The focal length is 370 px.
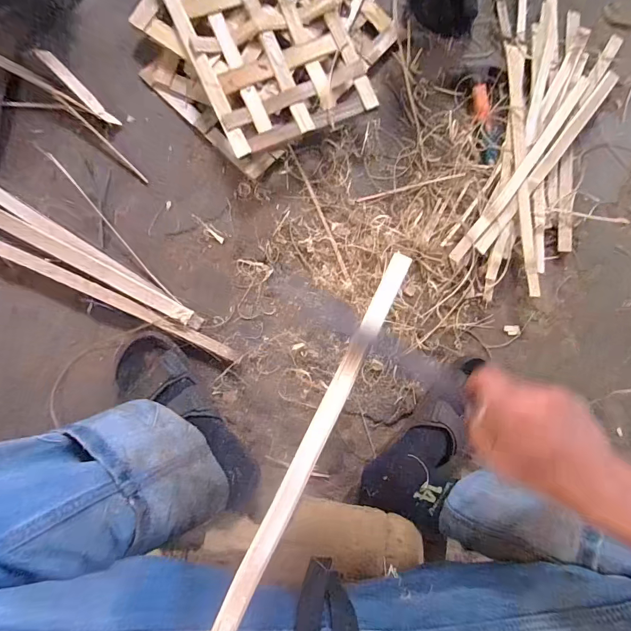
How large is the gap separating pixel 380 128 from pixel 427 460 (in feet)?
1.724

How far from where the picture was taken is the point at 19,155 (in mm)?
575

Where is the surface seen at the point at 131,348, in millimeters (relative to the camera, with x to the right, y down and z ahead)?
(-253, 48, 541)

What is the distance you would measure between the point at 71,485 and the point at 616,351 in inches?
32.16

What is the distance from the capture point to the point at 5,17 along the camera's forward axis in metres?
0.556

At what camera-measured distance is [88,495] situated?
323 millimetres

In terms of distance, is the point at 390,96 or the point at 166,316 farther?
the point at 390,96

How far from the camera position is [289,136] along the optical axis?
564mm

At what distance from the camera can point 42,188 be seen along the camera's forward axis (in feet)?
1.873

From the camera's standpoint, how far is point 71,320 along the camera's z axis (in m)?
0.561

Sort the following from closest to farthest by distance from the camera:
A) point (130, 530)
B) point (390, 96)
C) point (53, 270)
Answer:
point (130, 530)
point (53, 270)
point (390, 96)

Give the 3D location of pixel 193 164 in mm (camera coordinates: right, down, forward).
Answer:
(-180, -224, 593)

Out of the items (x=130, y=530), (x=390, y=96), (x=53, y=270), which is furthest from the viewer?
(x=390, y=96)

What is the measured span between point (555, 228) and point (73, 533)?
0.758 meters

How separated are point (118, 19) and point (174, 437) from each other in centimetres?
57.6

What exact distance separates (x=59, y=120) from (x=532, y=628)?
2.642 feet

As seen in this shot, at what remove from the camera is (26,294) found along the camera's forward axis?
1.847 feet

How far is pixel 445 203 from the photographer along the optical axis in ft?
2.004

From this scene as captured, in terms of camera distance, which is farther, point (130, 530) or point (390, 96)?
point (390, 96)

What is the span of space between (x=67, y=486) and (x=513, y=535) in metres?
0.434

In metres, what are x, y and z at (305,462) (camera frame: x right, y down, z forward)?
(-0.006, 0.111, 0.275)

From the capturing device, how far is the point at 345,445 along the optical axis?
587 mm

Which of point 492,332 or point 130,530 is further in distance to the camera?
point 492,332
